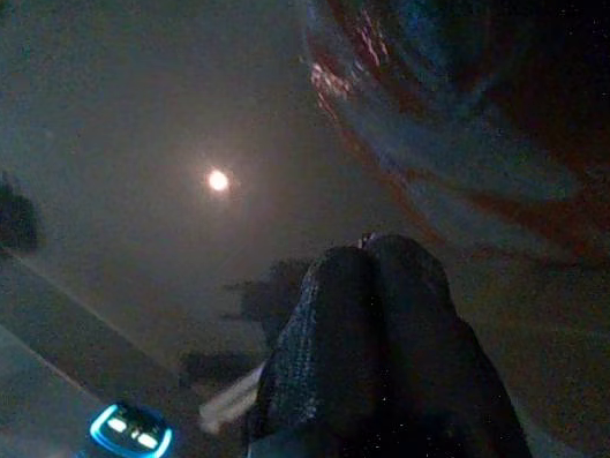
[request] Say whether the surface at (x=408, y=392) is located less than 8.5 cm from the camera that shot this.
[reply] Yep
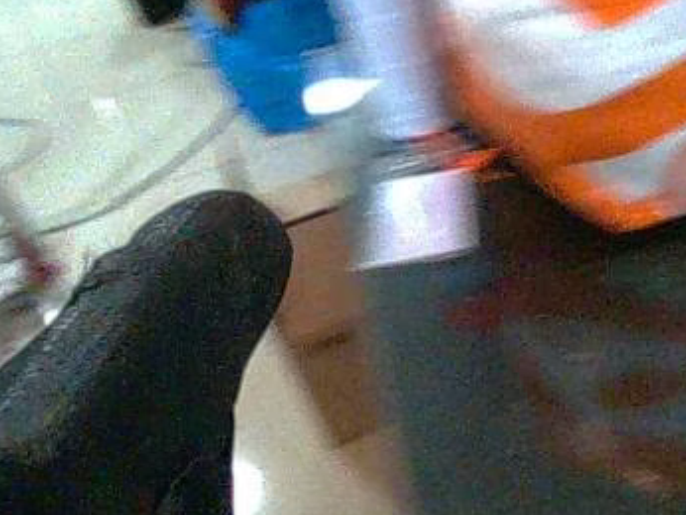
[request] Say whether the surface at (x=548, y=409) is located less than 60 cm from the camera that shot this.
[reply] Yep
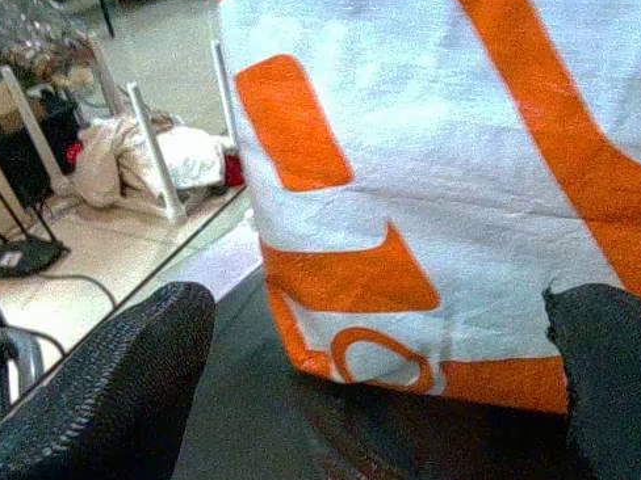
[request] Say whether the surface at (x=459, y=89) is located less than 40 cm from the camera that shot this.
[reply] Yep
